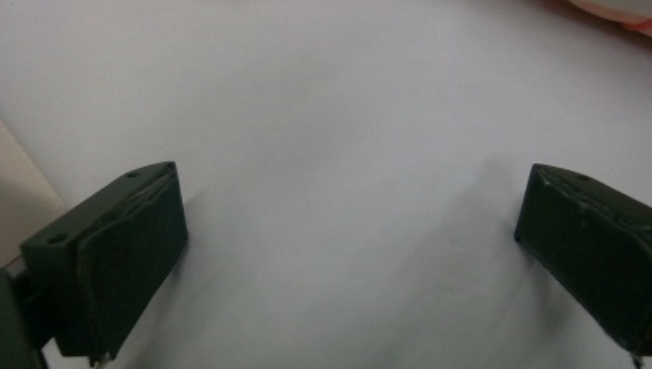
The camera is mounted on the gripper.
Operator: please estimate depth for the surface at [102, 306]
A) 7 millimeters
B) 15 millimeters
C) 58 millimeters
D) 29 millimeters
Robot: C)
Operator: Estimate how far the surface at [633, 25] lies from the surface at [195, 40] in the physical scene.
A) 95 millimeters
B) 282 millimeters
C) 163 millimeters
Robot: C)
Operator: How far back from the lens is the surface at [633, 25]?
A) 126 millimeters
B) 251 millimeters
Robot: A)
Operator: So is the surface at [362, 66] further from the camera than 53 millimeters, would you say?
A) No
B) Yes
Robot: B)
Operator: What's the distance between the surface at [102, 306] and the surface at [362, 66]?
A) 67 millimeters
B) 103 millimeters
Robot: B)
